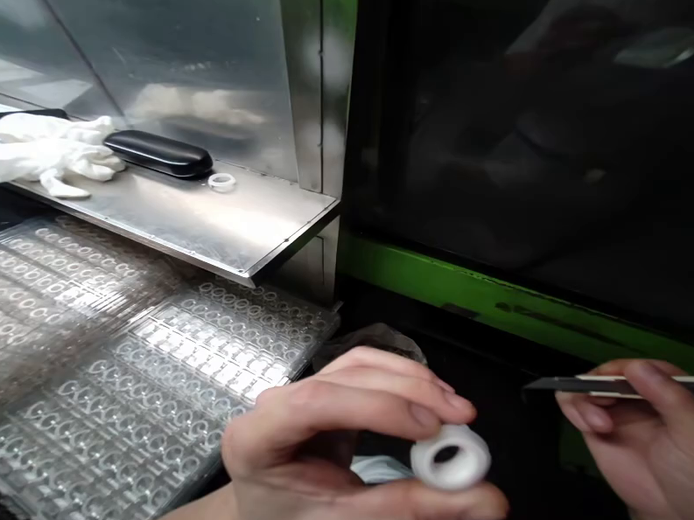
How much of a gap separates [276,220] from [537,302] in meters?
0.51

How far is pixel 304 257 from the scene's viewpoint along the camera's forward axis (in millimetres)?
452

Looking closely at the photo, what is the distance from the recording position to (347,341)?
0.88 metres

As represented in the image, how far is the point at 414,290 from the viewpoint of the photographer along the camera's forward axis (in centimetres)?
63.9

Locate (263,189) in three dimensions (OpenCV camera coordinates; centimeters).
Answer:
(-9.2, -10.3, 31.5)

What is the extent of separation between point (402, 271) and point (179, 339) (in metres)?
0.47

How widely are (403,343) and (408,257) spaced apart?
0.46 meters

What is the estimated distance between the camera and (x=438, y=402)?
0.306 feet

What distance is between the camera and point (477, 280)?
20.53 inches

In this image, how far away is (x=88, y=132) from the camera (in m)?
0.34

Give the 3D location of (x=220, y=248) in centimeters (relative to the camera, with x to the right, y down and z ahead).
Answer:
(-10.8, -1.3, 24.1)

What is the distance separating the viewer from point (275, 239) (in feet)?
0.82

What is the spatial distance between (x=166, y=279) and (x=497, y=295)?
0.69m

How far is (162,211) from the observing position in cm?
27.7

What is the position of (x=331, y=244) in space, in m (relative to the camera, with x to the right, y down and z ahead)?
(-0.021, -0.028, 0.383)

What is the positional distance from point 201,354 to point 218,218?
1.258ft

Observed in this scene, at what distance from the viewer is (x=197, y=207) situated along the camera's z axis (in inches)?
11.26

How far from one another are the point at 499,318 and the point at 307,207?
548mm
